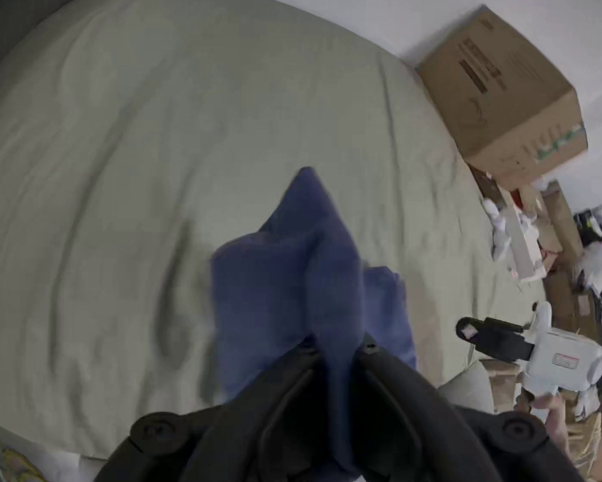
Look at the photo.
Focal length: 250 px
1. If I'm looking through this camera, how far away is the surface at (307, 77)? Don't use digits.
forty-seven centimetres
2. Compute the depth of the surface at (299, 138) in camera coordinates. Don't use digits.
thirty-nine centimetres
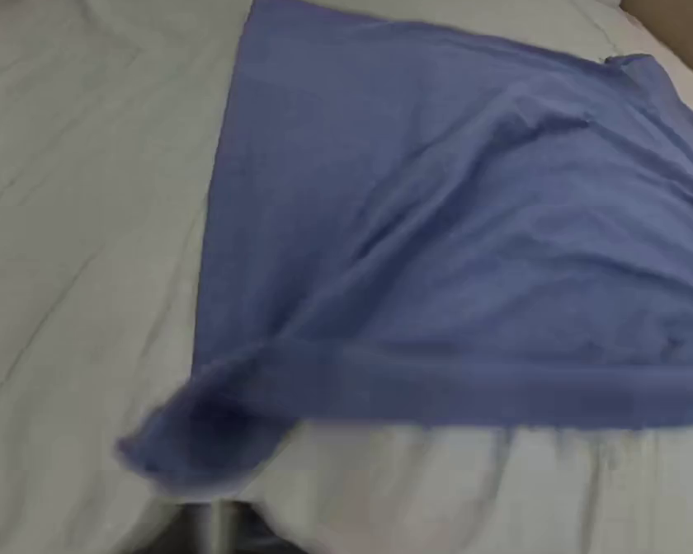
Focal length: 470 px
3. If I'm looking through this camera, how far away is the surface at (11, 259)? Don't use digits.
twenty centimetres
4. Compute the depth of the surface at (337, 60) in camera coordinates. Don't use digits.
thirty-eight centimetres
